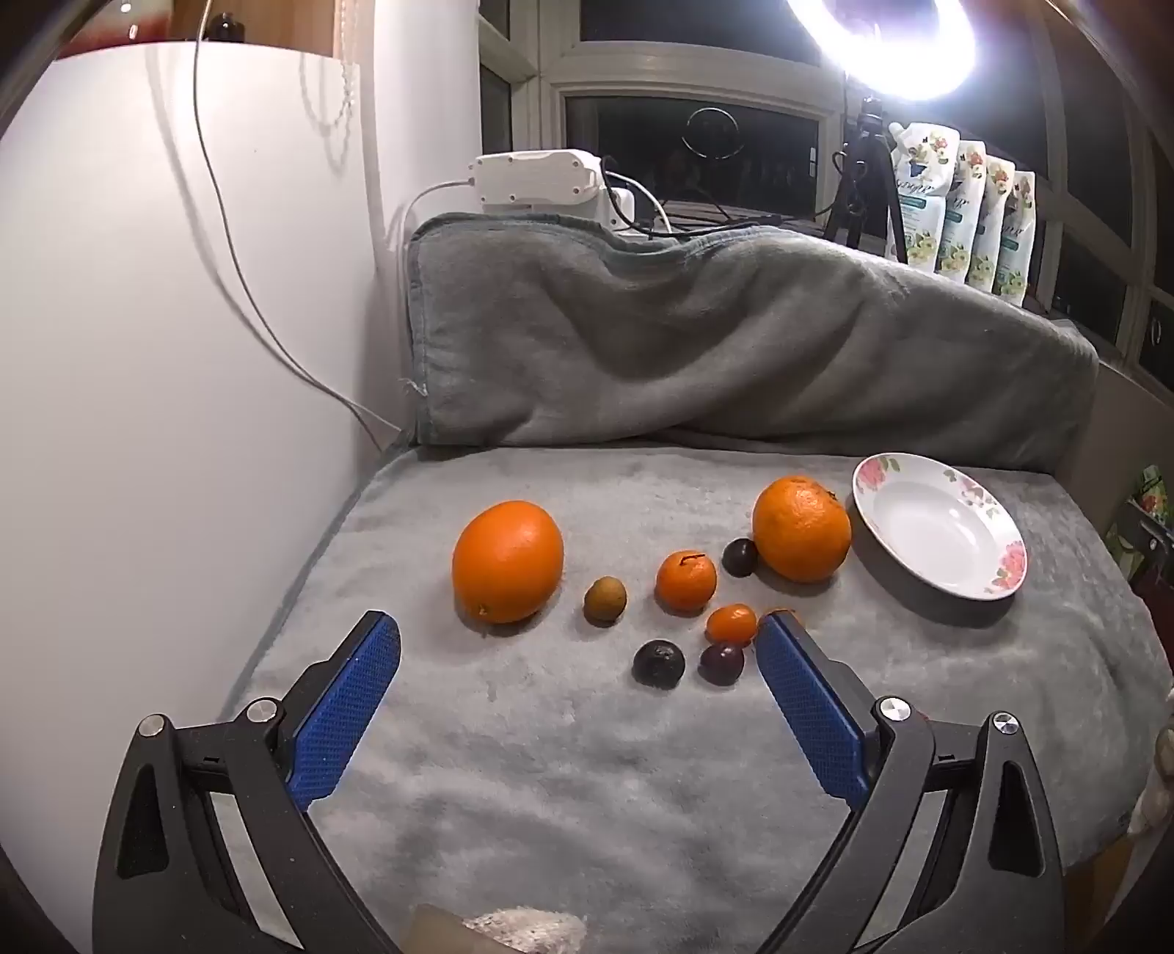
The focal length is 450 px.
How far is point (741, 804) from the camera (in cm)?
16.1
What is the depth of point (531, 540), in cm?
24.7
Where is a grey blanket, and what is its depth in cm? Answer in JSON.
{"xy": [552, 329], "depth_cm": 37.0}
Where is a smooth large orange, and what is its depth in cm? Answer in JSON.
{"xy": [507, 558], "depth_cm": 23.6}
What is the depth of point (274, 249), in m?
0.224
